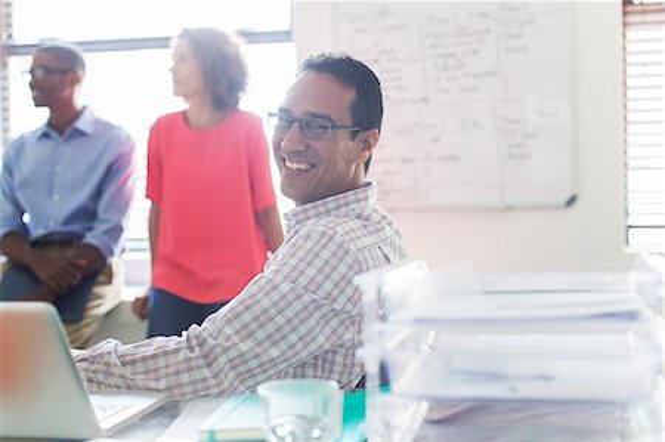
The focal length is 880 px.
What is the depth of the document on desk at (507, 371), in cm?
91.9
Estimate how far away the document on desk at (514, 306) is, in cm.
90.5
